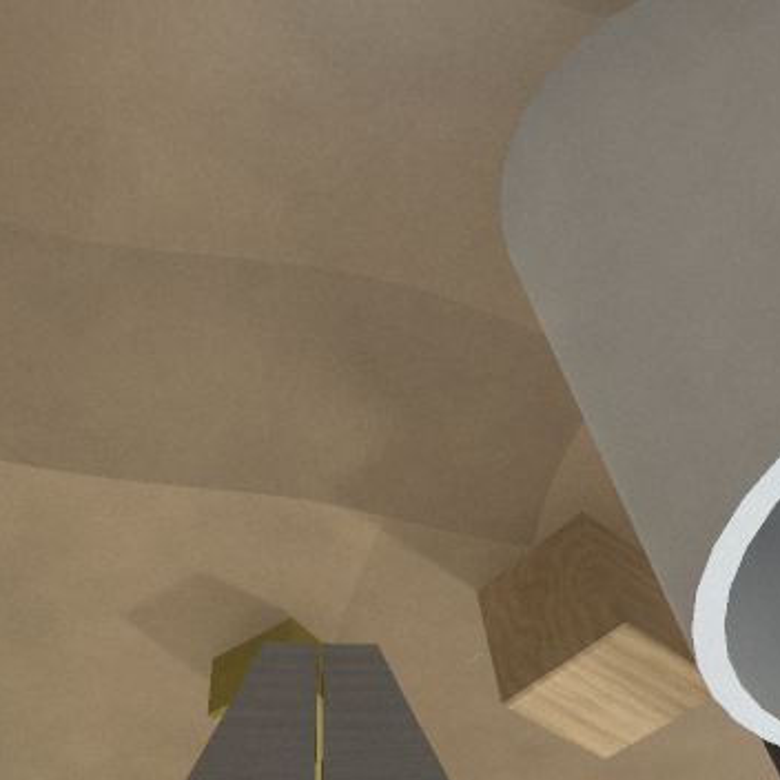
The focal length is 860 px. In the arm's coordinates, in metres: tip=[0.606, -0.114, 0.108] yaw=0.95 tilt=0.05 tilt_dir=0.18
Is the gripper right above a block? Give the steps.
Block: at (588, 641)
Spot straight below the gripper: (310, 372)
Gap right in the image: about 0.058 m
Gap up in the image: about -0.046 m
Image right, in the arm's axes = (cos(yaw), sin(yaw)) = (cos(0.95), sin(0.95)) = (0.582, 0.813)
Image up, in the arm's axes = (-sin(yaw), cos(yaw)) = (-0.813, 0.582)
Move = gap right * image right + gap up * image up = 0.058 * (0.582, 0.813) + (-0.046) * (-0.813, 0.582) = (0.071, 0.020) m
New position = tip + move = (0.606, -0.114) + (0.071, 0.020) = (0.677, -0.094) m
Distance to move = sqrt(0.071^2 + 0.020^2) = 0.074 m
Lined up (within 0.02 m)? 0.074 >= 0.02, so no
